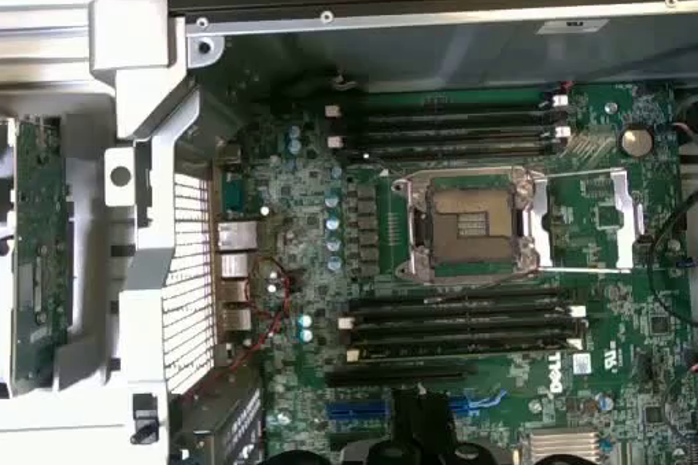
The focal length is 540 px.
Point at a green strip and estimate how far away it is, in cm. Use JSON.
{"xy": [37, 253], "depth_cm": 31.5}
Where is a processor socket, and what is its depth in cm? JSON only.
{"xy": [468, 225], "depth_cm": 35.5}
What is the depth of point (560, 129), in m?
0.342
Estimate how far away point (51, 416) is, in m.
0.371
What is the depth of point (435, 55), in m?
0.277
